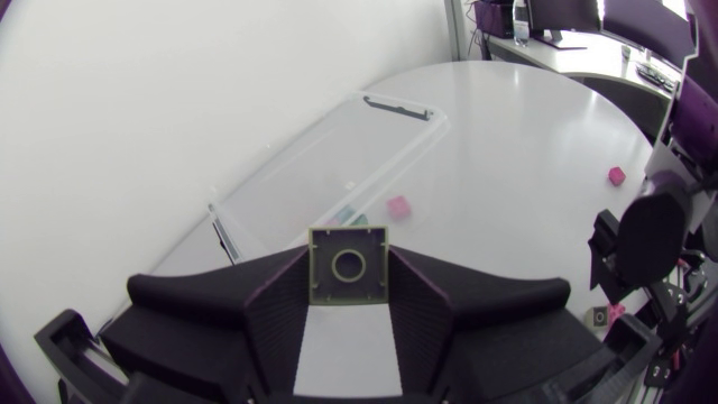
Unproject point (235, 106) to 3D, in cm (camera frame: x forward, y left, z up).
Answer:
(53.0, 26.3, 17.9)

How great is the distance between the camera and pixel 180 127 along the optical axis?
0.461 m

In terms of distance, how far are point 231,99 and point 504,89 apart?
72.1 centimetres

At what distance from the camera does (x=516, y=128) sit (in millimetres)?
481

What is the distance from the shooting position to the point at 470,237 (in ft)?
1.154

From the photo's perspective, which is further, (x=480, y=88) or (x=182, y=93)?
(x=480, y=88)

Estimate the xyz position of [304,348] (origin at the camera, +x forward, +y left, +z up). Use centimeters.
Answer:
(25.2, 5.2, -19.5)

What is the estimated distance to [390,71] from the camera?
762mm

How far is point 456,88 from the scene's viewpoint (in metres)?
0.638

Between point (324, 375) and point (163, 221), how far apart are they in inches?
19.32

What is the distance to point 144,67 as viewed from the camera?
1.209ft

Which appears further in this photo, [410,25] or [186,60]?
[410,25]

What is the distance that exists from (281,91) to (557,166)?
0.655 meters

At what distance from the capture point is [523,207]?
35.5 centimetres

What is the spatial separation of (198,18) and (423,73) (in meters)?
0.662

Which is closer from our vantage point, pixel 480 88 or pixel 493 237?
pixel 493 237

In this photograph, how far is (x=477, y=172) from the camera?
427 mm
